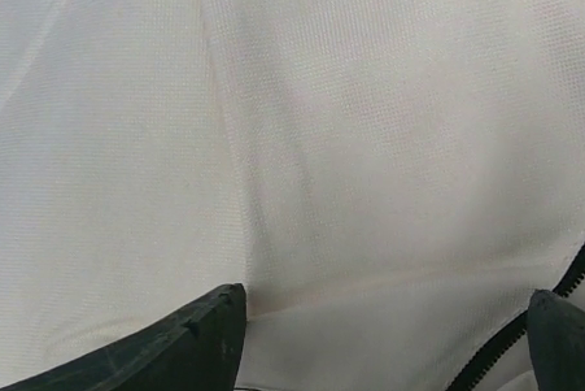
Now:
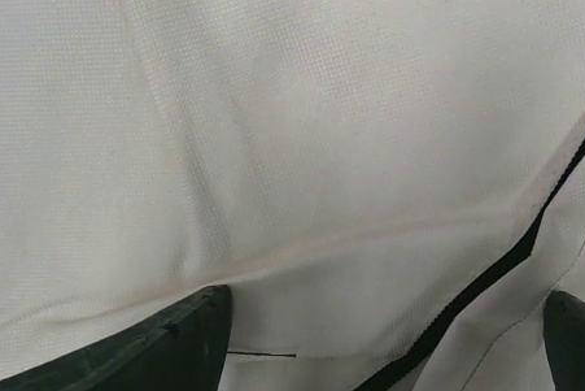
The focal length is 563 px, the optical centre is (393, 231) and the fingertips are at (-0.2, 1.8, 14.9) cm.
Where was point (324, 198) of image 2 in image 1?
[370, 241]
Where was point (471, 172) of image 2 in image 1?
[506, 228]
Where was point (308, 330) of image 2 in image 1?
[341, 369]
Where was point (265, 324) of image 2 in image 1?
[300, 360]
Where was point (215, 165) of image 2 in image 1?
[274, 204]
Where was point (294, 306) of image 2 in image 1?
[330, 344]
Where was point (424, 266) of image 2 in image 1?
[458, 313]
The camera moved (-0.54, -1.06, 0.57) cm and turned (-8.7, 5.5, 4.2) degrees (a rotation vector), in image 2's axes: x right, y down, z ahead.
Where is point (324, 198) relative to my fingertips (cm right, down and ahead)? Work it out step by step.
Match in image 1: (370, 241)
Lens distortion: small
With the camera's turn undone = (370, 241) rotated by (8.7, -5.5, -4.2) degrees = (313, 158)
Shift in y = 158 − 198 = -40 px
Pixels from centre = 158 − 231 = -73 px
Depth = (focal length × move down − pixels from centre × move ahead) ÷ shift = (563 × (-1.06) − (-73) × 0.57) ÷ (-40) = (-596.78 − (-41.61)) ÷ (-40) = -555.17 ÷ (-40) = 13.9 cm
Right of the camera = (x − centre x) × depth ÷ focal length = (324 − 393) × 13.9 ÷ 563 = -1.7 cm
Down from the camera = (y − centre y) × depth ÷ focal length = (198 − 231) × 13.9 ÷ 563 = -0.8 cm
From the fingertips = (right, down, depth) − fingertips = (-1.7, -0.8, 13.9) − (-0.2, 1.8, 14.9) = (-1.5, -2.6, -1.0) cm
Between the fingers? no
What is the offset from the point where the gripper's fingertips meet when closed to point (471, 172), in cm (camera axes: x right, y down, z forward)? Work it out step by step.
Match in image 1: (506, 228)
Lens distortion: small
With the camera's turn undone = (506, 228) rotated by (8.7, -5.5, -4.2) degrees = (448, 136)
Shift in y = 136 − 172 = -36 px
Pixels from centre = 136 − 231 = -95 px
Depth = (focal length × move down − pixels from centre × move ahead) ÷ shift = (563 × (-1.06) − (-95) × 0.57) ÷ (-36) = (-596.78 − (-54.15)) ÷ (-36) = -542.63 ÷ (-36) = 15.1 cm
Right of the camera = (x − centre x) × depth ÷ focal length = (471 − 393) × 15.1 ÷ 563 = 2.1 cm
Down from the camera = (y − centre y) × depth ÷ focal length = (172 − 231) × 15.1 ÷ 563 = -1.6 cm
From the fingertips = (right, down, depth) − fingertips = (2.1, -1.6, 15.1) − (-0.2, 1.8, 14.9) = (2.3, -3.4, 0.2) cm
Between the fingers? no
